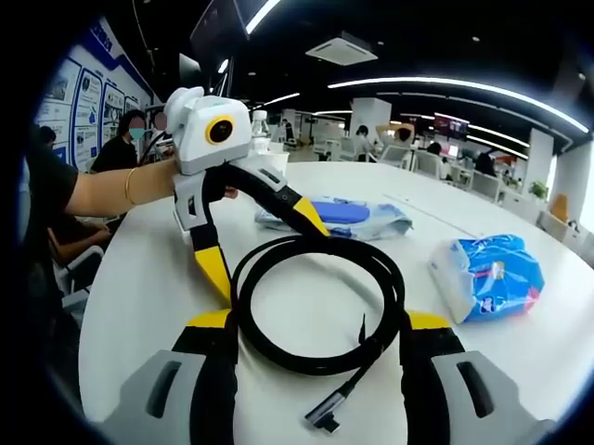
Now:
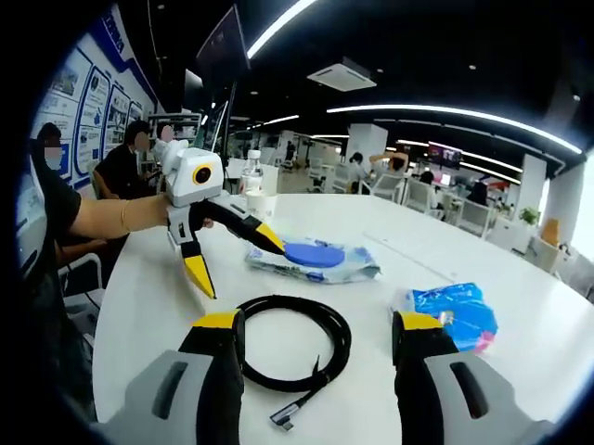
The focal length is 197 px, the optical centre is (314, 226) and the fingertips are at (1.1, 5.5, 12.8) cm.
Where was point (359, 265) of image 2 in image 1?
[389, 219]
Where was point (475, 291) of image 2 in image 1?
[520, 242]
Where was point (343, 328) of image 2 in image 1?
[394, 276]
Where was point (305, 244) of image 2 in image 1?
[323, 202]
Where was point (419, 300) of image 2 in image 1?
[472, 248]
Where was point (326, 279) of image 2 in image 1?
[354, 235]
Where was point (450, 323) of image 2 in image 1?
[501, 277]
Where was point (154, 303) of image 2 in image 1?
[159, 287]
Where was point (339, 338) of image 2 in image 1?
[389, 290]
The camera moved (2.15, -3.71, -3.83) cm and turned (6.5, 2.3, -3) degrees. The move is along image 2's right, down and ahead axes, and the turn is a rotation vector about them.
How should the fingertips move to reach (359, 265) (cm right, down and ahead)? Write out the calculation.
Match in image 1: (389, 219)
Lens distortion: too large to triangulate
Depth ~ 29.8 cm
Right of the camera ~ 7.1 cm
Down from the camera ~ 6.2 cm
From the fingertips = (right, down, depth) - fingertips = (7.1, 6.2, 29.8) - (1.1, 5.5, 12.8) = (6.0, 0.7, 17.0) cm
If I closed now, would that point be between the fingertips? no
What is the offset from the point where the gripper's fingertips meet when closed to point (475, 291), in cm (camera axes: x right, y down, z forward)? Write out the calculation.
Match in image 1: (520, 242)
Lens distortion: too large to triangulate
Depth ~ 17.7 cm
Right of the camera ~ 20.6 cm
Down from the camera ~ 8.4 cm
From the fingertips = (right, down, depth) - fingertips = (20.6, 8.4, 17.7) - (1.1, 5.5, 12.8) = (19.5, 2.9, 4.9) cm
If I closed now, would that point be between the fingertips? no
